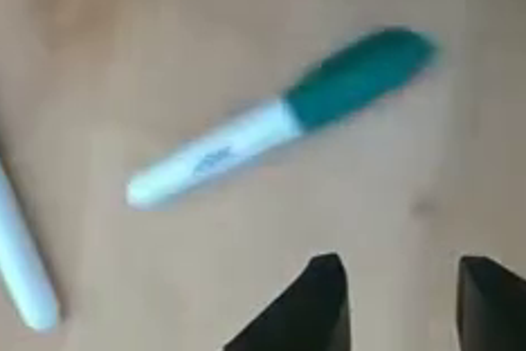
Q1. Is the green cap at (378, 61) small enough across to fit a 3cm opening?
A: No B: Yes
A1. B

